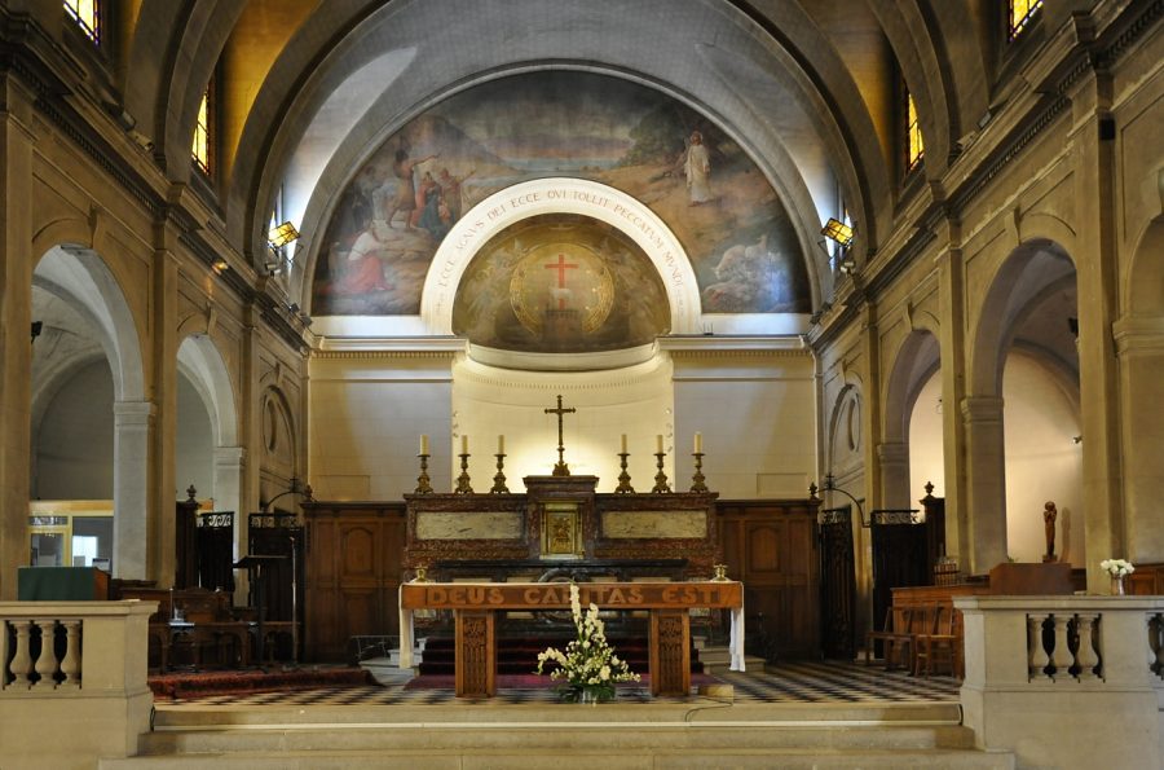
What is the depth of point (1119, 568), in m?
10.766
